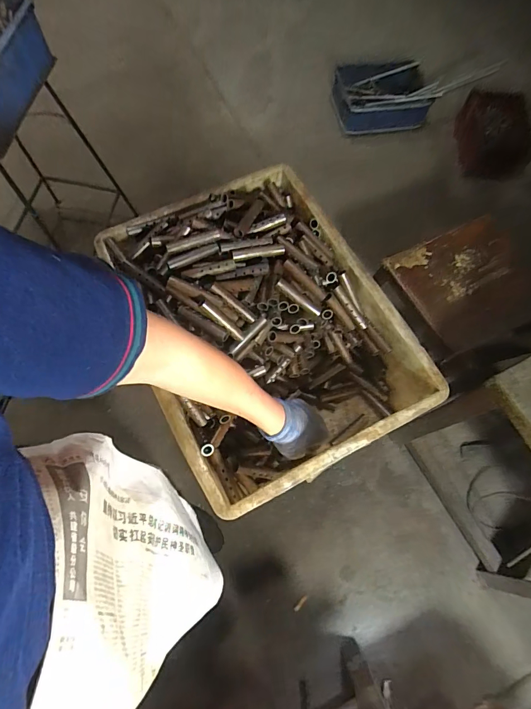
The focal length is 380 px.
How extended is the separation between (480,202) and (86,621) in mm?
1808

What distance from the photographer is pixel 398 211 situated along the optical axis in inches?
64.62

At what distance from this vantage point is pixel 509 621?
44.31 inches

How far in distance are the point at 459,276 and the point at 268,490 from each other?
91.1 cm

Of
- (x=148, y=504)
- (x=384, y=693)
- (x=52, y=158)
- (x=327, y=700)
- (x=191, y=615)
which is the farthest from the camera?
(x=52, y=158)

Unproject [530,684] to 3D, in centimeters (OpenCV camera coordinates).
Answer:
(74.3, 92.7, 108.1)

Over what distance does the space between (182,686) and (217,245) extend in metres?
1.180

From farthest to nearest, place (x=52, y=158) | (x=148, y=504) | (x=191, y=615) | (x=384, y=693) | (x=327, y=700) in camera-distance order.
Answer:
(x=52, y=158)
(x=327, y=700)
(x=384, y=693)
(x=191, y=615)
(x=148, y=504)

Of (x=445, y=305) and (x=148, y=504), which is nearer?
(x=148, y=504)

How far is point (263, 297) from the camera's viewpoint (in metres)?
0.560

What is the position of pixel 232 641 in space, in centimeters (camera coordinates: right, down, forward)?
(-9.5, 82.1, 110.1)

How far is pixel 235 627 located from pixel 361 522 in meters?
0.480

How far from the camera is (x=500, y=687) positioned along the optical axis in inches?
41.57

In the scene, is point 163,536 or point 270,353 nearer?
point 163,536

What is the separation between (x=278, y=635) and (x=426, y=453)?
0.706m

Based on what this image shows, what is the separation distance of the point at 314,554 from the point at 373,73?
218.8 centimetres

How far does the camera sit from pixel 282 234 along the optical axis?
590mm

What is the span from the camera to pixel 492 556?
115.3 cm

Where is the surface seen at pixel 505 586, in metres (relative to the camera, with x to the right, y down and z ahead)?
(0.624, 0.602, 1.000)

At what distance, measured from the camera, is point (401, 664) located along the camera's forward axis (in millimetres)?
1074

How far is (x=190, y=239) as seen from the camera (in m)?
0.547

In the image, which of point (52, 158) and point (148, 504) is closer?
point (148, 504)

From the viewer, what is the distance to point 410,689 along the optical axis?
3.424ft
